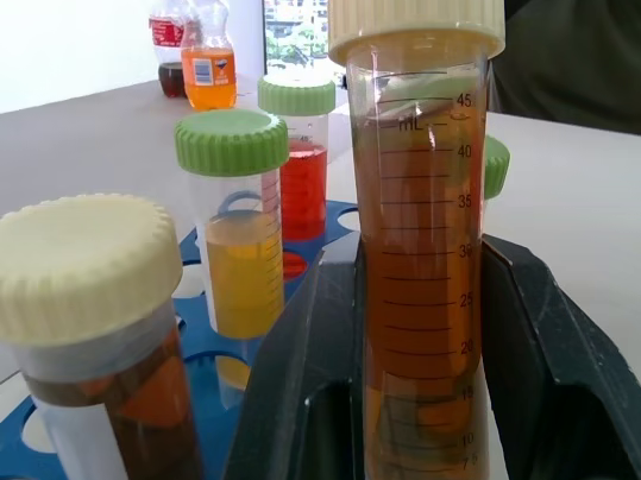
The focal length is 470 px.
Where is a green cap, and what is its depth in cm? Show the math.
Position in the image: (231, 143)
Endpoints: (175, 143), (287, 143)
Span in pixels = 287 − 175 = 112 px
Actual span ≈ 3.4 cm
Depth = focal length × actual span / span in pixels = 470 × 3.4 / 112 = 14.3 cm
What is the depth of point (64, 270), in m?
0.08
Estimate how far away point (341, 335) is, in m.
0.07
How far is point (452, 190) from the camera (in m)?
0.08
